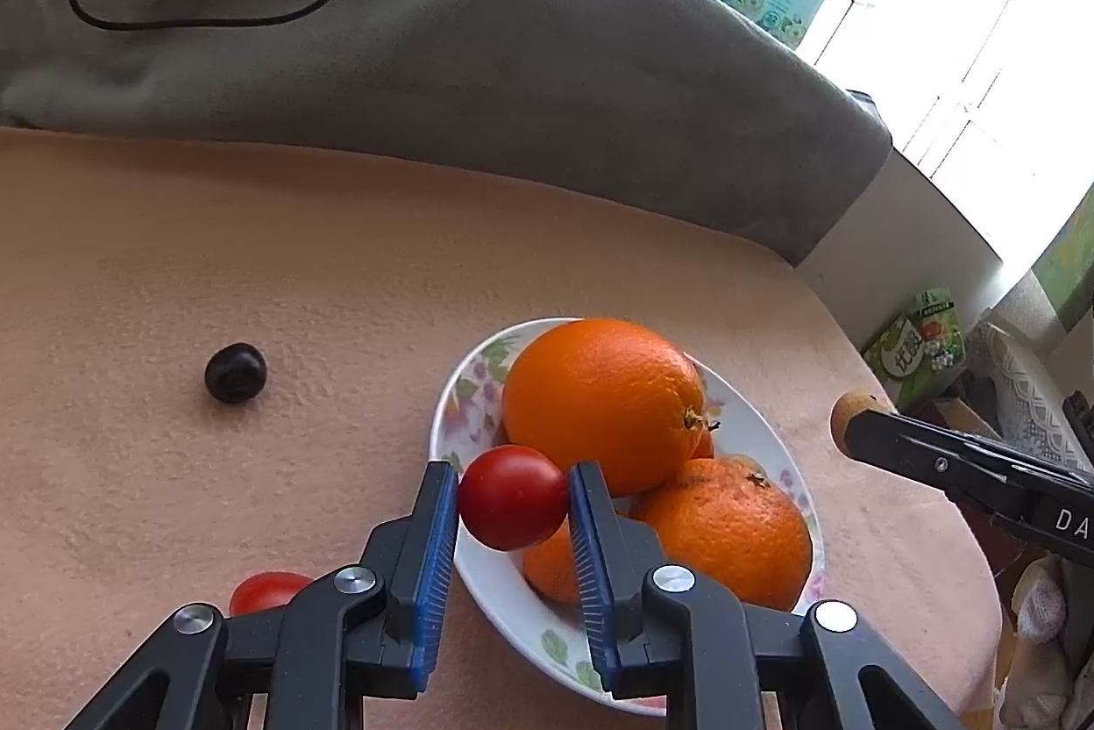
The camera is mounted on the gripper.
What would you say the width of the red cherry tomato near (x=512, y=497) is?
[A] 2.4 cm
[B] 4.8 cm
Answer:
A
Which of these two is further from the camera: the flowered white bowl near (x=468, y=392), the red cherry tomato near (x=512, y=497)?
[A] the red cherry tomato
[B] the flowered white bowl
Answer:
B
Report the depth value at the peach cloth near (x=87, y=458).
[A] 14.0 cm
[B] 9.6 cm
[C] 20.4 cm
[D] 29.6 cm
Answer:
A
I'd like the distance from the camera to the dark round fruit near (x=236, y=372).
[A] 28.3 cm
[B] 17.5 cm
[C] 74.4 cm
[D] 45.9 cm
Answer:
B
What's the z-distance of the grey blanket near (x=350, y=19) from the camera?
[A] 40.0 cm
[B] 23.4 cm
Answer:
B
